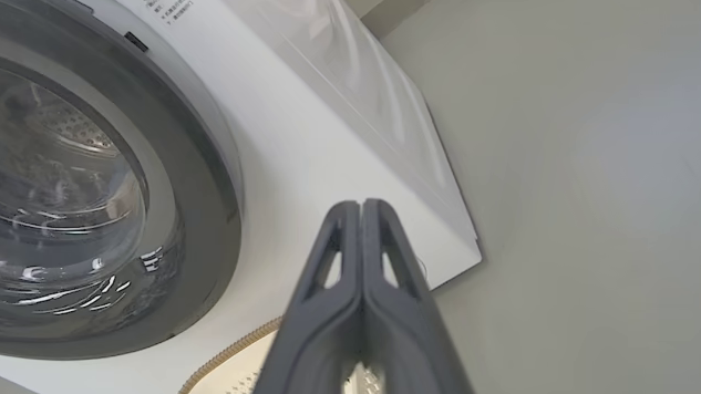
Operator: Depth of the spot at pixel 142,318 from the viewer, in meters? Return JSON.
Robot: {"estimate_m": 0.576}
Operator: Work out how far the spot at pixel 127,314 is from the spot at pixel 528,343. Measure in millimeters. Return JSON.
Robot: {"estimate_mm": 403}
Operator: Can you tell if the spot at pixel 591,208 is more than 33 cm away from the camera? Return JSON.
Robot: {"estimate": true}
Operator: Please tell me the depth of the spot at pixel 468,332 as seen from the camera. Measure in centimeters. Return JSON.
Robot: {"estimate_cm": 60.7}
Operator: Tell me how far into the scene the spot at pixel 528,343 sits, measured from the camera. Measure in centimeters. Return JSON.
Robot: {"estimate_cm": 55.4}
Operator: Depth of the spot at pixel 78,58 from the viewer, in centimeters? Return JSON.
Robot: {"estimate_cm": 37.8}
